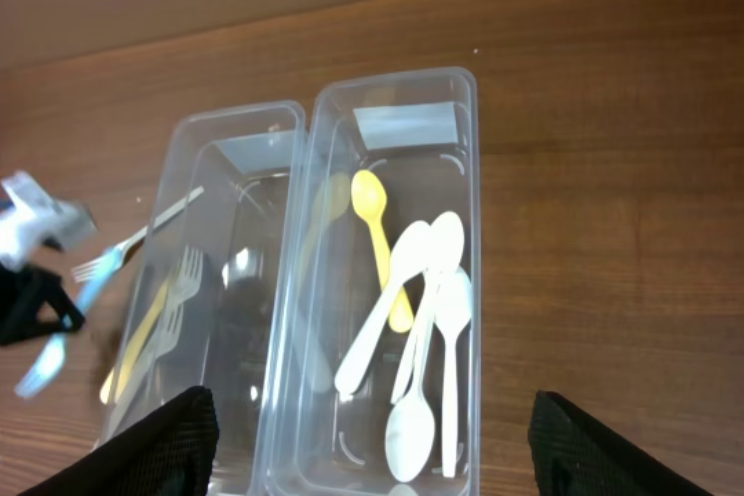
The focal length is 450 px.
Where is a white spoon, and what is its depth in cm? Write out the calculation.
Position in the image: (411, 254)
Opposite edges: (336, 387), (427, 225)
Apparent size = √((427 - 336)² + (387 - 225)²) = 186 px
Actual size ≈ 15.8 cm
Distance from the camera = focal length · actual size / apparent size = 450 · 15.8 / 186 = 38.2 cm
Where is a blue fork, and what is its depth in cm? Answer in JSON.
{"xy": [47, 367], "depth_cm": 42.2}
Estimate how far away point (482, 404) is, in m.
0.348
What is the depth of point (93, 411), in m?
0.439
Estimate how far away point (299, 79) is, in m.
0.527
